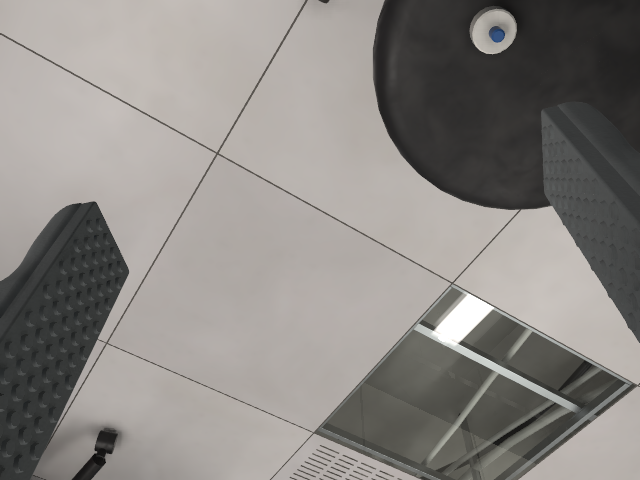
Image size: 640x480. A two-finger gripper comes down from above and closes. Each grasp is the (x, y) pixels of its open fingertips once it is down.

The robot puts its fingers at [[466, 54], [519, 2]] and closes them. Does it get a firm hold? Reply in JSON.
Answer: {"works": true}

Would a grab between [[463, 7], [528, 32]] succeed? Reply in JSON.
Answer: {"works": true}

